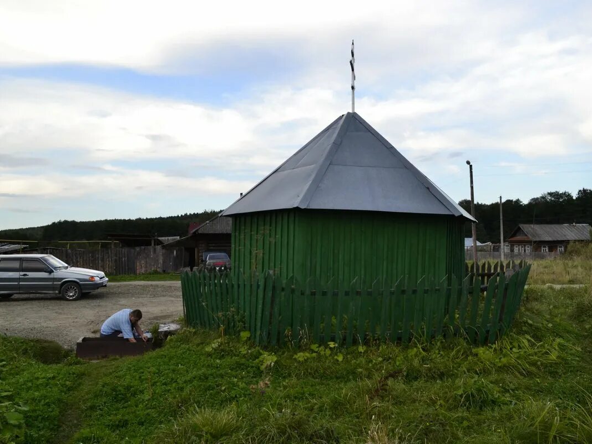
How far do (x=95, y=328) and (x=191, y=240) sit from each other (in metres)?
22.5

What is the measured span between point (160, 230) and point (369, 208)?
2708 inches

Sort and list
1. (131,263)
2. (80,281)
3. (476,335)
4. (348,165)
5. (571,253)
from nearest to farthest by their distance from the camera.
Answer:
(476,335) < (348,165) < (80,281) < (131,263) < (571,253)

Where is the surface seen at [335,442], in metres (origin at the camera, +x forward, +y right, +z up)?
(4.77, 0.36, -1.99)

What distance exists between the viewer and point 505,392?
6102 mm

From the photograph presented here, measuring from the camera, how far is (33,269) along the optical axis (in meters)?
16.9

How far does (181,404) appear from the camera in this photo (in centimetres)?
583

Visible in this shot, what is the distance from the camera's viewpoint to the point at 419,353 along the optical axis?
23.6 ft

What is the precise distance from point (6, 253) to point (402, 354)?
3256 cm

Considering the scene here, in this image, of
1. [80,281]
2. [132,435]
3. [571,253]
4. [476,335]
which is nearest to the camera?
[132,435]

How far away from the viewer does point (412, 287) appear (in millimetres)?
7575

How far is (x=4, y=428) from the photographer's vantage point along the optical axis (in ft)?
16.0

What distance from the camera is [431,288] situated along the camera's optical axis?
25.0ft

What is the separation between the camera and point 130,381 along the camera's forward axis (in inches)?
257

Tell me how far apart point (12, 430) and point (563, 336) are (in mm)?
7636

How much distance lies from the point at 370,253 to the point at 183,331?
348 cm

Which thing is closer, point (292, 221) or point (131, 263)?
point (292, 221)

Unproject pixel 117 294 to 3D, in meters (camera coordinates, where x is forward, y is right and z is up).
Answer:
(18.82, -6.37, -2.61)

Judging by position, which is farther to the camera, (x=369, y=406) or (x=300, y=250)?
(x=300, y=250)

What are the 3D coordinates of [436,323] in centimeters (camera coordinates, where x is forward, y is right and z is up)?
(767, 206, -148)

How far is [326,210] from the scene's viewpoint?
8.83m

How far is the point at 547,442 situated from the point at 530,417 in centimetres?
38

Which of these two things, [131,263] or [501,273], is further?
[131,263]
